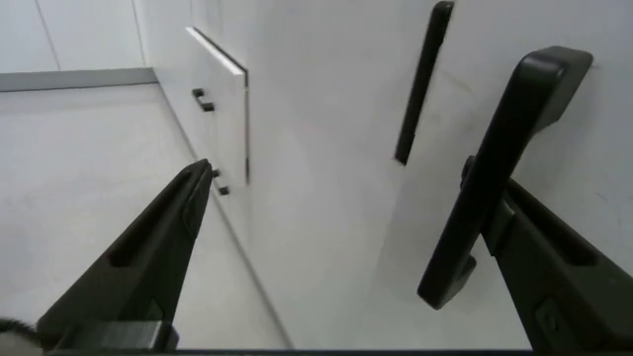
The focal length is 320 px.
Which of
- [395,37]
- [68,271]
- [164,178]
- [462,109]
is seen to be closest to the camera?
[462,109]

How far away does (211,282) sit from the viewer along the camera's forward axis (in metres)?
0.796

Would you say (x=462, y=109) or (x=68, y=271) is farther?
(x=68, y=271)

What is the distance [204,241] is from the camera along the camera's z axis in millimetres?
894

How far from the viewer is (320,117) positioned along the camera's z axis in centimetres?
34.4

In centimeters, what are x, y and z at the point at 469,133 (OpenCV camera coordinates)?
(8.1, -2.3, 16.7)

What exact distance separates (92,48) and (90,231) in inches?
36.18

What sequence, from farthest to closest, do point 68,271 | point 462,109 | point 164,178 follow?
point 164,178, point 68,271, point 462,109

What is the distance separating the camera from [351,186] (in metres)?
0.314

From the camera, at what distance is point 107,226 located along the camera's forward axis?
90.8 centimetres

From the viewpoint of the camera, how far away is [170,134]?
127.6 cm

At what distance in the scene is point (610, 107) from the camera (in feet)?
0.400

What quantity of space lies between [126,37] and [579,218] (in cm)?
170.2

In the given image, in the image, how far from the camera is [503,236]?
0.315 feet

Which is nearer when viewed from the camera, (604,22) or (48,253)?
(604,22)

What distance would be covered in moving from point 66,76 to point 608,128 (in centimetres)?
183.9

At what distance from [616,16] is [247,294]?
0.778 m

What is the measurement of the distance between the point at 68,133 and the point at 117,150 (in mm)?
276

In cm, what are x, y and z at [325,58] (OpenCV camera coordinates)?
(1.2, -11.6, 31.0)

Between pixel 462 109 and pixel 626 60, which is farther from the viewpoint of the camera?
pixel 462 109

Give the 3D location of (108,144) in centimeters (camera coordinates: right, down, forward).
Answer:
(-77.5, -13.0, 122.1)

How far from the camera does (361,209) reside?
30.6cm

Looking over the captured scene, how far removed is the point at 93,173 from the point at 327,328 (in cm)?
101.6
